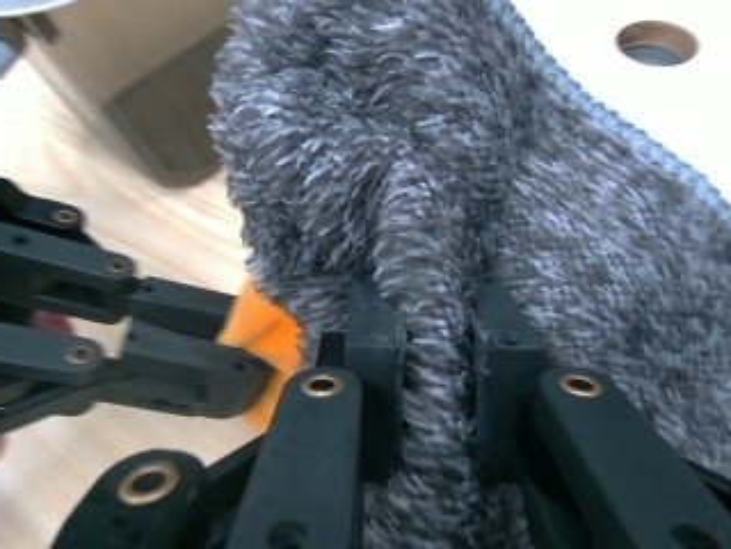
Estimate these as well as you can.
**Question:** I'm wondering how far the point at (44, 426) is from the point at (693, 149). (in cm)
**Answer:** Around 35.4cm, point to point.

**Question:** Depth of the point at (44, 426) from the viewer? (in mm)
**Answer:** Around 227mm.

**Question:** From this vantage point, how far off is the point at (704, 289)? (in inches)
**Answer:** Looks like 4.7in.

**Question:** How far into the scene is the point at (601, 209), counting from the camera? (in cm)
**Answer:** Its depth is about 12.2cm.

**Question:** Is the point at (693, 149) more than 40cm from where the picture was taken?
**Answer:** No

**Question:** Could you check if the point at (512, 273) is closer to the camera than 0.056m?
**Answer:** No

